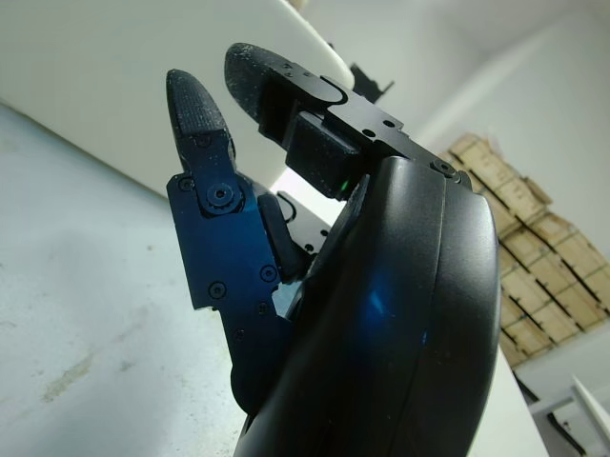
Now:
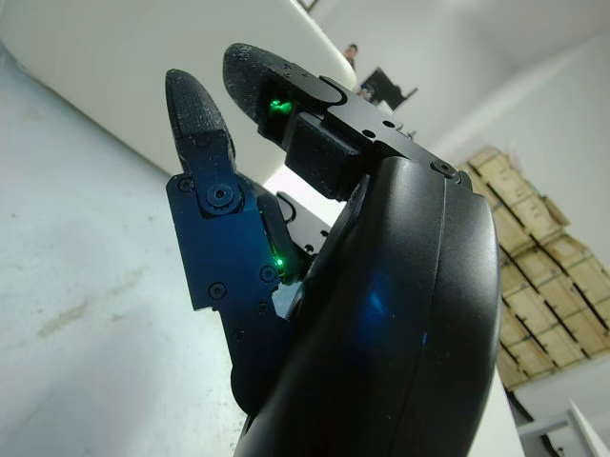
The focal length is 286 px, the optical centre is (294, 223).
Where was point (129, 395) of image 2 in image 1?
[151, 453]
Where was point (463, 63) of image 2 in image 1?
[436, 54]
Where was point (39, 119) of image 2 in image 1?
[17, 152]
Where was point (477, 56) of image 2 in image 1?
[449, 46]
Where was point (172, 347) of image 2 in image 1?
[189, 389]
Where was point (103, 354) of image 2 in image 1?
[117, 411]
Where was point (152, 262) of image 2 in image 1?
[157, 296]
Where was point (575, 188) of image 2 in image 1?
[554, 168]
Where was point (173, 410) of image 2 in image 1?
out of view
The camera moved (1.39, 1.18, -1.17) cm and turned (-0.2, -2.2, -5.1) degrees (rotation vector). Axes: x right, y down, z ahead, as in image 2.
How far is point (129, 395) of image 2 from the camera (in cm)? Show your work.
Same point in image 1: (151, 453)
Lens distortion: small
Without the rotation = (151, 453) rotated by (0.2, 2.2, 5.1) degrees = (146, 434)
Disparity in y = 434 - 395 = 39 px
Pixels from centre = 434 - 223 = 211 px
Depth = (focal length * move down - pixels from centre * move ahead) / disparity = (286 * 1.18 - 211 * (-1.17)) / 39 = (337.48 - (-246.87)) / 39 = 584.35 / 39 = 15.0 cm
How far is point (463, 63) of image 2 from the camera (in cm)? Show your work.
Same point in image 1: (436, 54)
Lens distortion: small
Without the rotation = (436, 54) rotated by (0.2, 2.2, 5.1) degrees = (465, 63)
Disparity in x = 465 - 463 = 2 px, too small to triangulate
Depth by eye: about 306.3 cm
